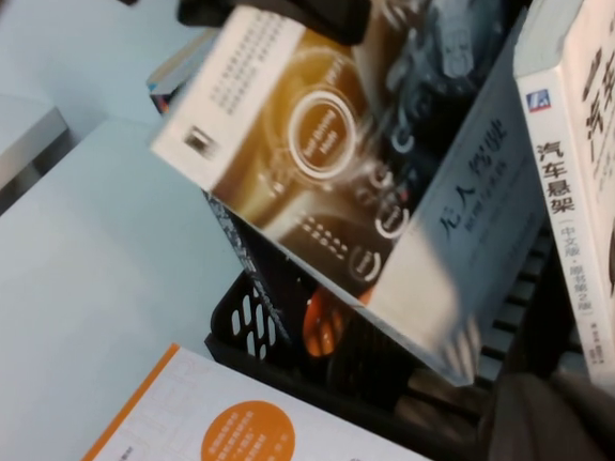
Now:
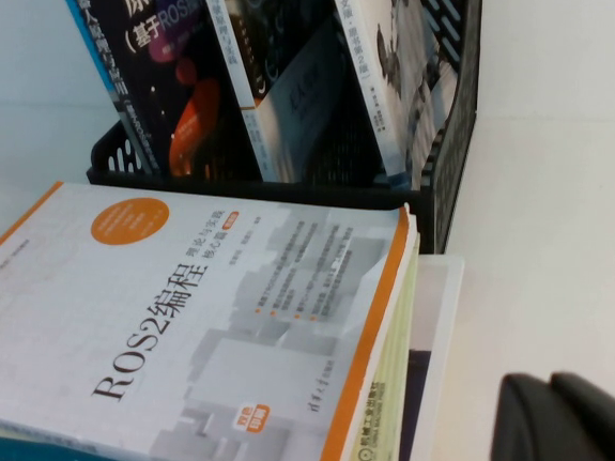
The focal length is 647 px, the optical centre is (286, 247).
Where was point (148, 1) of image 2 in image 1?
hidden
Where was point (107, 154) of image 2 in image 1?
[230, 311]
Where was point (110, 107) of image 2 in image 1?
hidden
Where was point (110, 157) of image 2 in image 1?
[235, 312]
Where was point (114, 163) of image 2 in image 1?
[240, 318]
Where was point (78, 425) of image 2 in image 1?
out of view
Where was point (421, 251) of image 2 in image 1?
out of view
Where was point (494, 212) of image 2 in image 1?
out of view
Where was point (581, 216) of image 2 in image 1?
out of view
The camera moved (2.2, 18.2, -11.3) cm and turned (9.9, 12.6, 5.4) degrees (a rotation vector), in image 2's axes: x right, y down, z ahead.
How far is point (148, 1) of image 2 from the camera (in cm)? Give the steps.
Match in image 1: hidden, so can't triangulate
Depth by eye ≈ 45.2 cm
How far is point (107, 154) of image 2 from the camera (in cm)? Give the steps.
Match in image 1: (230, 311)
Lens distortion: small
Corrected for the turn = (230, 311) rotated by (-9.9, -12.6, -5.4) degrees = (89, 445)
Disparity in y = 445 - 154 = 291 px
Pixels from centre = 445 - 247 = 198 px
Depth = (focal length × move down - pixels from centre × move ahead) / disparity = (647 × 18.2 - 198 × (-11.3)) / 291 = (11775.4 - (-2237.4)) / 291 = 14012.8 / 291 = 48.2 cm
